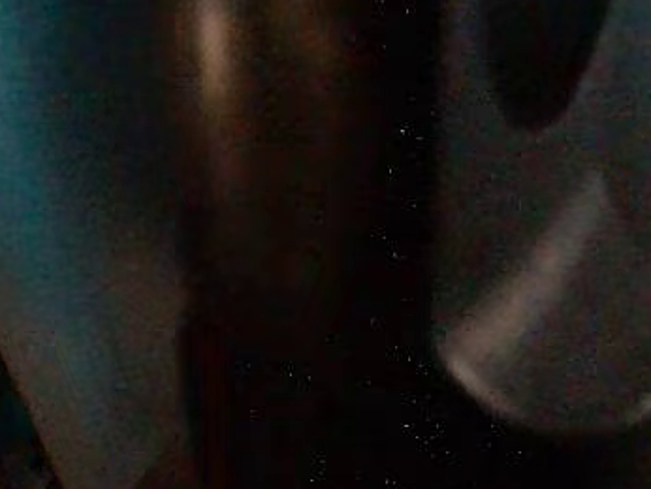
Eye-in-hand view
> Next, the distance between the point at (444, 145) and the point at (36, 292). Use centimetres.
34 centimetres
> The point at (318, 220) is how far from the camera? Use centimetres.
6 centimetres
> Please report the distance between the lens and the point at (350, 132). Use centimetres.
6 centimetres
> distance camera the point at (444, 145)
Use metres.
0.06 metres
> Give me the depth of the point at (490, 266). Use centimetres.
6 centimetres
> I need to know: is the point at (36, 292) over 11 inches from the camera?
yes
